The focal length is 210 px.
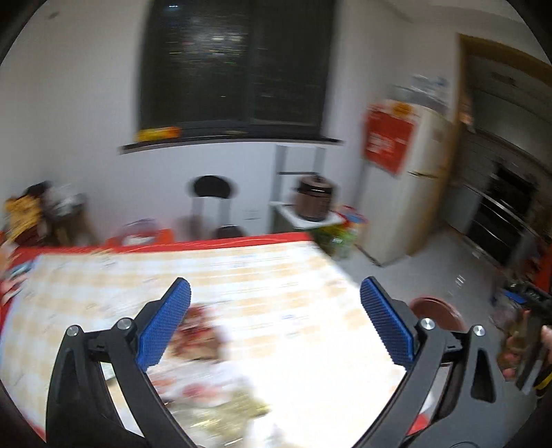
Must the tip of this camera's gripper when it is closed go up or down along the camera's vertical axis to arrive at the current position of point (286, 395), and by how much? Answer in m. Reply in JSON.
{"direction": "down", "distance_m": 0.263}

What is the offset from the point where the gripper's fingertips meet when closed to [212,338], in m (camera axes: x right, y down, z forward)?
(-0.108, 0.165, 0.178)

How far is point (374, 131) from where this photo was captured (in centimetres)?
148.9

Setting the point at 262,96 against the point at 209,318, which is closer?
the point at 209,318

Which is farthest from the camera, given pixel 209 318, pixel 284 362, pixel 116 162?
pixel 116 162

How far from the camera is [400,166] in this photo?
4.395 feet

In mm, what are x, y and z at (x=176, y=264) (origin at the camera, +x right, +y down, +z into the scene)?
(-270, 116, 523)

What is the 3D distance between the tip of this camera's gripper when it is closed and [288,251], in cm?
49.8

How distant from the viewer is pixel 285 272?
0.545 meters

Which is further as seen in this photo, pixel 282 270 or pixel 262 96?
pixel 262 96

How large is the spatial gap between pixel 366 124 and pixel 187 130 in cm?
140.2

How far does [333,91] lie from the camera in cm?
138.8

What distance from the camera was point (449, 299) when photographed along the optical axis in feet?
4.327

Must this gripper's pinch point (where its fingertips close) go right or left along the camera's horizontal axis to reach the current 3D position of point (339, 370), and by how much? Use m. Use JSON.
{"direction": "right", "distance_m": 0.119}

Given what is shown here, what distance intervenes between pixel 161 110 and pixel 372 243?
6.236 ft

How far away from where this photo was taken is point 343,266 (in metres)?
1.662

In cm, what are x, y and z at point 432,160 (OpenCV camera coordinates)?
(117.4, -46.1, 124.0)

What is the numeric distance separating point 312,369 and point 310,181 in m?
1.135

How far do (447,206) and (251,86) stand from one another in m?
2.946

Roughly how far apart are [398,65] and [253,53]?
1.415m

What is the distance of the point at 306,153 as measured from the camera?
1.524 m

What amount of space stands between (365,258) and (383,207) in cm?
49.8

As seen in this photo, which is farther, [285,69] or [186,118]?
[285,69]

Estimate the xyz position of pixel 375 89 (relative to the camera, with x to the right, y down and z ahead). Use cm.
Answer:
(87.1, -115.9, 145.1)

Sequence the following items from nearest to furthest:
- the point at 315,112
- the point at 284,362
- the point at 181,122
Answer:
1. the point at 284,362
2. the point at 181,122
3. the point at 315,112

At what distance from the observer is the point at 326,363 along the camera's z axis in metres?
0.329

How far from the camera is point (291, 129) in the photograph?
1.517 meters
